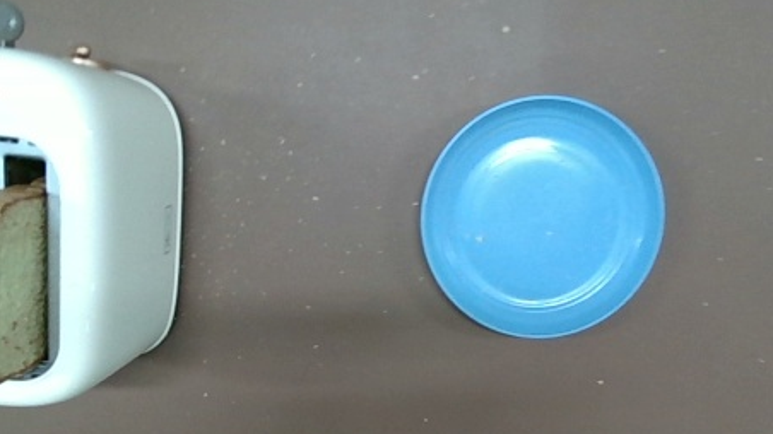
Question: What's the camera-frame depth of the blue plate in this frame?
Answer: I'd say 552 millimetres.

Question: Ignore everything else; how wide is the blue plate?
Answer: It's about 199 millimetres across.

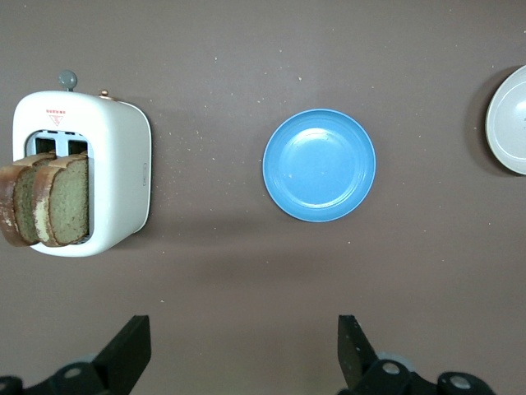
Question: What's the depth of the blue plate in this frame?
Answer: I'd say 569 millimetres.

